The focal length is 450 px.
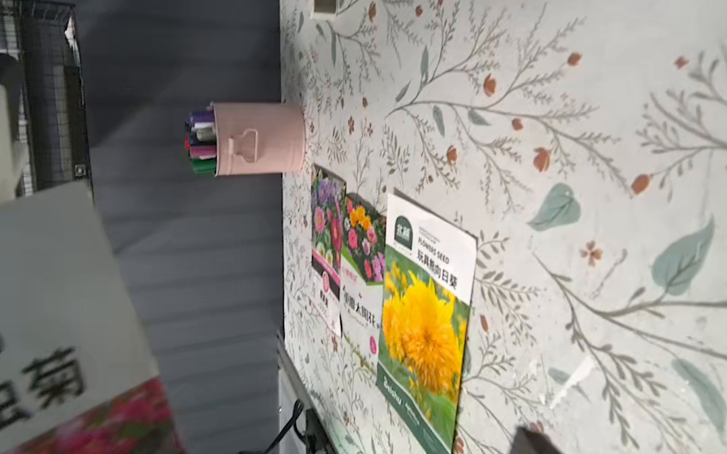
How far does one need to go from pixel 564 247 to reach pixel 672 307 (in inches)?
2.08

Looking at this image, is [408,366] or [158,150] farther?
[158,150]

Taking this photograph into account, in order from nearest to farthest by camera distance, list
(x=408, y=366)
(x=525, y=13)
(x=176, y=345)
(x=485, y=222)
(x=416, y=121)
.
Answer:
1. (x=525, y=13)
2. (x=485, y=222)
3. (x=416, y=121)
4. (x=408, y=366)
5. (x=176, y=345)

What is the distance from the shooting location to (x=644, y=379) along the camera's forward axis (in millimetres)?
194

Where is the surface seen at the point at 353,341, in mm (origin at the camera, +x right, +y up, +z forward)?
(-12, -111, 488)

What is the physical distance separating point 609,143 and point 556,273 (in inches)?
2.57

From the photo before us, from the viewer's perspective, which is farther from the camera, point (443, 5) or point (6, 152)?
point (443, 5)

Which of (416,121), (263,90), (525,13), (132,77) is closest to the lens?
(525,13)

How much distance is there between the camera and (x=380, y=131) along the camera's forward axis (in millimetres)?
394

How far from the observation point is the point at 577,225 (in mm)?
216

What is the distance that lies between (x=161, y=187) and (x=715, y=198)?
712 mm

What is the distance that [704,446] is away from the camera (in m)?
0.176

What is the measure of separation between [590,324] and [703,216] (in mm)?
68

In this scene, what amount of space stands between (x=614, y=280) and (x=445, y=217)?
0.425 feet

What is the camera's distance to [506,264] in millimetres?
263

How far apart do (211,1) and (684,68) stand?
67.8cm

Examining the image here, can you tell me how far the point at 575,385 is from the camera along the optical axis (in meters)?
0.226

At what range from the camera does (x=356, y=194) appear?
0.454 metres

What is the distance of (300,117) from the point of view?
1.928 ft

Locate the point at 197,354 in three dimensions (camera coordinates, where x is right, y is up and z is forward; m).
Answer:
(-0.294, -0.207, 0.803)

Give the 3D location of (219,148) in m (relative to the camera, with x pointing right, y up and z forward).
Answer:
(-0.180, 0.092, 0.553)

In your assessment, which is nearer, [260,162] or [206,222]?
[260,162]

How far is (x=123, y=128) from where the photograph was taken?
26.49 inches
